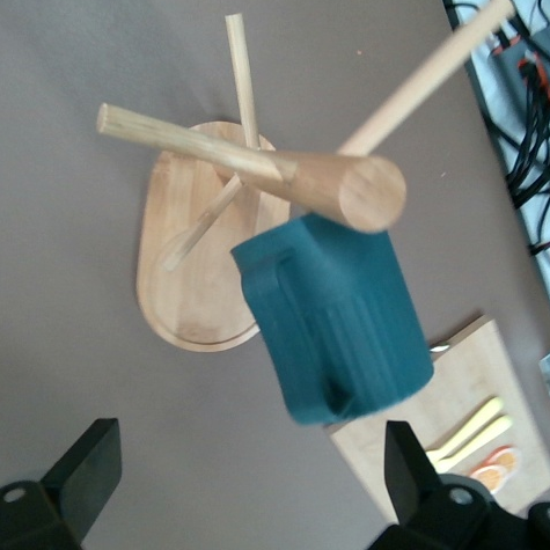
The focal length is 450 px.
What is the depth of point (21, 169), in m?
0.366
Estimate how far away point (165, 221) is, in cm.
40.2
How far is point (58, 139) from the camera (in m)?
0.368
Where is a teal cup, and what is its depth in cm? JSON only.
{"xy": [327, 295], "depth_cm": 19.9}
